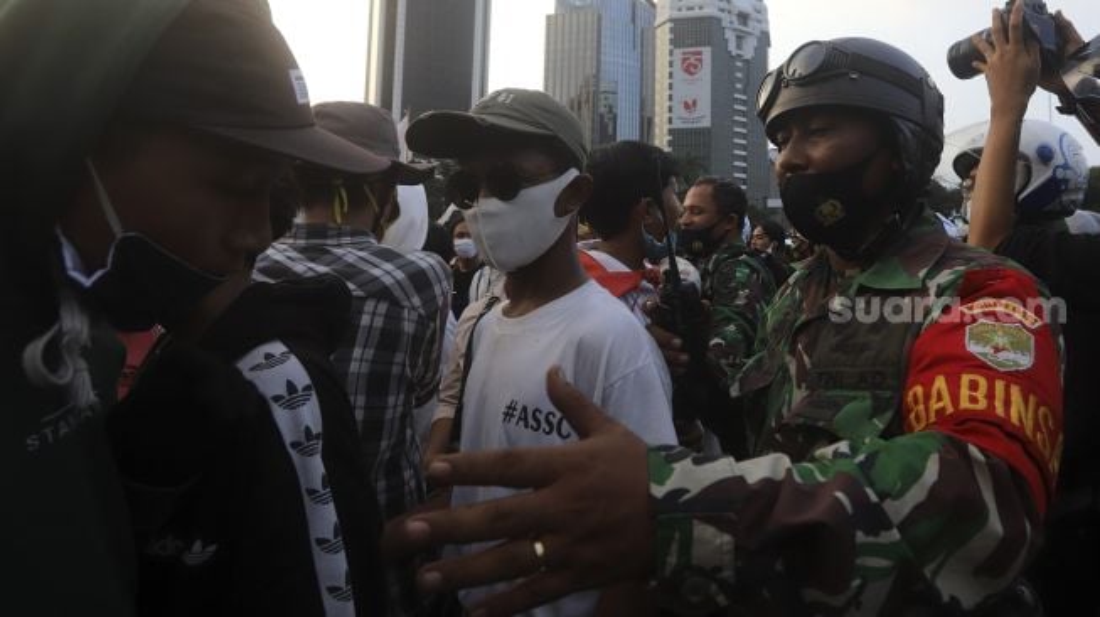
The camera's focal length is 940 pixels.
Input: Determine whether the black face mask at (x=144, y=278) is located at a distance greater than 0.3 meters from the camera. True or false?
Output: true
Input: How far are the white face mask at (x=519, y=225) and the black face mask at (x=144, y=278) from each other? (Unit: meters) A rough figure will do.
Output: 0.7
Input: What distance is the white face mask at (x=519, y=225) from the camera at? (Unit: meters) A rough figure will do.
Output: 1.4
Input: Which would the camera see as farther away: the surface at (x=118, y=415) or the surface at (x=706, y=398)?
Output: surface at (x=706, y=398)
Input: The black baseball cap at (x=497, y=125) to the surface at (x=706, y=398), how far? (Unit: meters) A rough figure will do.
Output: 0.5
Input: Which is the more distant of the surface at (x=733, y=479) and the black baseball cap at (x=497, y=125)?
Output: black baseball cap at (x=497, y=125)
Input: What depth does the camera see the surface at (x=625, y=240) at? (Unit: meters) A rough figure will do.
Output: 1.9
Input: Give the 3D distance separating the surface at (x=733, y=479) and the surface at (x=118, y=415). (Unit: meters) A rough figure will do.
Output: 0.5
